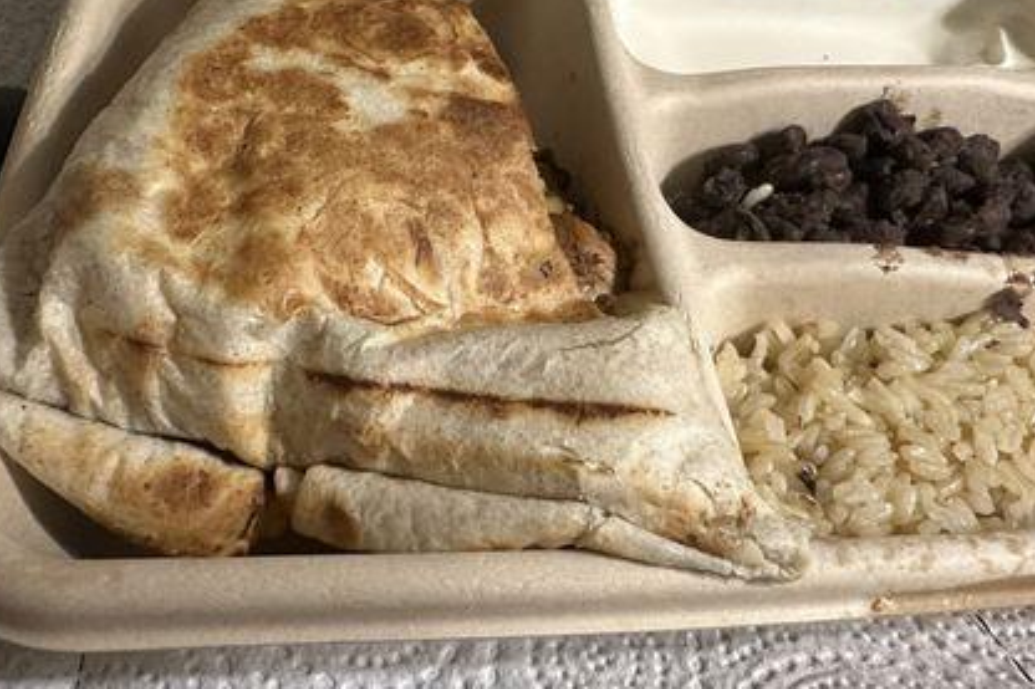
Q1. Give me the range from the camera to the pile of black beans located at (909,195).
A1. 39.7 cm

